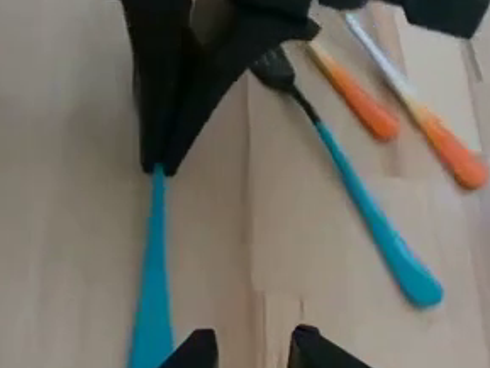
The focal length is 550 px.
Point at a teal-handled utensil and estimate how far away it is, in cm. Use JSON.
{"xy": [272, 70], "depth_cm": 25.9}
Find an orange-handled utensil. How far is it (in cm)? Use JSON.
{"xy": [377, 117], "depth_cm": 27.0}
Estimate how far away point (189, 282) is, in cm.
20.9
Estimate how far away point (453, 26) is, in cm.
18.6
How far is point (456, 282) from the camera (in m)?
0.25
